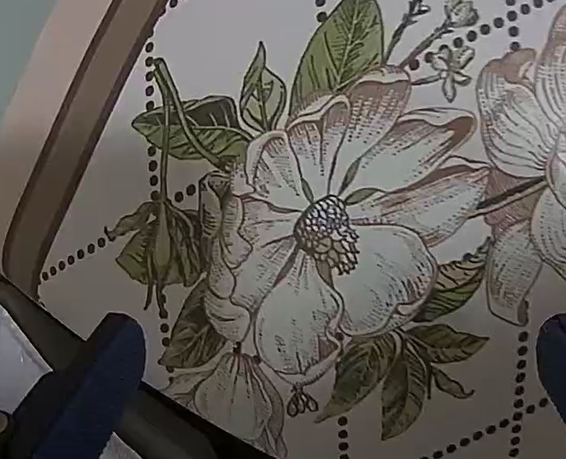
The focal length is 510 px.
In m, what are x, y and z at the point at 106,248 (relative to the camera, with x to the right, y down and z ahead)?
(-0.060, 0.008, 0.165)

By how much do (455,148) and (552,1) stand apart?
5.5 centimetres

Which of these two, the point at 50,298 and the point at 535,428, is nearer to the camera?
the point at 535,428

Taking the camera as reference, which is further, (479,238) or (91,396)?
(479,238)

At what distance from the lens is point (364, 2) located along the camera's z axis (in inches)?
5.31

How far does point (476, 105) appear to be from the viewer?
0.430 ft

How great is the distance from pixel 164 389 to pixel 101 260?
0.161 ft

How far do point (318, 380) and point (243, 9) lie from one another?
0.12m

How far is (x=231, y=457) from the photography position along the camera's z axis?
0.67 metres

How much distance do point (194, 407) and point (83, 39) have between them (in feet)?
0.43

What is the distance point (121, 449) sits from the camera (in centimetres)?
49.3

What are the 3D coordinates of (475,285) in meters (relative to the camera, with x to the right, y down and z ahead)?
(0.056, 0.017, 0.140)

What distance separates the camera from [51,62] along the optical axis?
0.16 meters

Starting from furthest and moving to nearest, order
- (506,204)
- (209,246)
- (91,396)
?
(209,246), (506,204), (91,396)

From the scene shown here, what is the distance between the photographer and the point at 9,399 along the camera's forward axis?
52.3 cm

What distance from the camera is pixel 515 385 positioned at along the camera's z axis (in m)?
0.14

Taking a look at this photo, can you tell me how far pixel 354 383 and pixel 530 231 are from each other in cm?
7.1

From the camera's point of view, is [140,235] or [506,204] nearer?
[506,204]

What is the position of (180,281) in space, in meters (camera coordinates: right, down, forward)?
(-0.033, 0.017, 0.161)

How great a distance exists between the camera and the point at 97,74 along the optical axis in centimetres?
15.8

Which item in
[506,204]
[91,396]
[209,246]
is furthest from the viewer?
[209,246]

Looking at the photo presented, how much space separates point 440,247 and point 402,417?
0.06m

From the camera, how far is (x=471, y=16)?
129 millimetres
